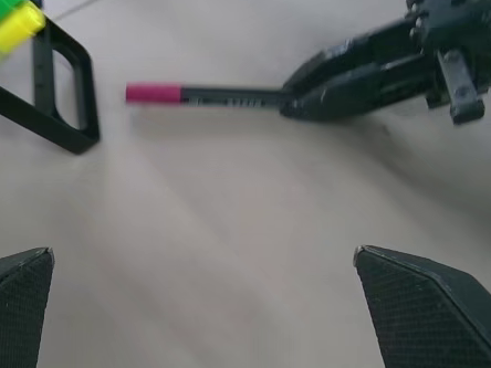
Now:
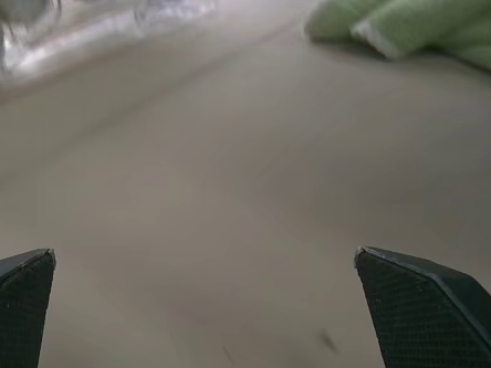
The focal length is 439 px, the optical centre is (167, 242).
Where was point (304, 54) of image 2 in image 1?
out of view
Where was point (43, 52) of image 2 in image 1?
out of view
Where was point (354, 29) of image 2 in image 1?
out of view
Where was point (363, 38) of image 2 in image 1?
out of view
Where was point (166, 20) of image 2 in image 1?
out of view
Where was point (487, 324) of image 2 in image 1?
on the gripper
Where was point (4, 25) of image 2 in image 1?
out of view
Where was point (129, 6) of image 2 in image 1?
out of view
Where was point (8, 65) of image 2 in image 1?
out of view
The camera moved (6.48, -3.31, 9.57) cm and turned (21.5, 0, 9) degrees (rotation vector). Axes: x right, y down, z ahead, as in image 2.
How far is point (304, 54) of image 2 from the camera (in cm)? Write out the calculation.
In image 1: out of view, so can't triangulate
Estimated depth ~ 37.9 cm
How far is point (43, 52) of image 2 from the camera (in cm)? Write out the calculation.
In image 1: out of view, so can't triangulate
Estimated depth ~ 35.7 cm
